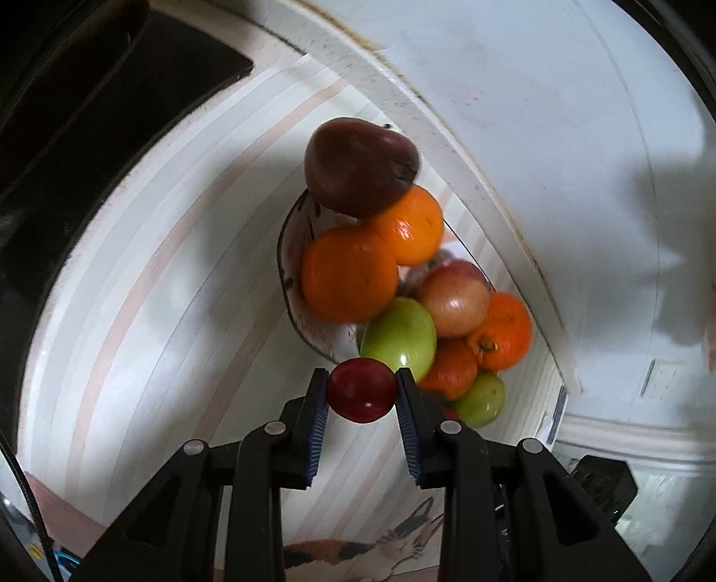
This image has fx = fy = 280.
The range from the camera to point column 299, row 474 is 2.5 in.
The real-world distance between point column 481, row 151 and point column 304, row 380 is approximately 11.6 in.
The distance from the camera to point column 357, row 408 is 4.2 in.
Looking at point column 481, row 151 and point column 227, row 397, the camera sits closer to point column 227, row 397.
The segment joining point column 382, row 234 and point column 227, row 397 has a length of 6.1 in.
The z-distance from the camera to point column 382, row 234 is 6.9 in.
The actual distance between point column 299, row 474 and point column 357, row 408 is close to 1.8 in.
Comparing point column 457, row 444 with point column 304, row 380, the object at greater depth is point column 304, row 380.
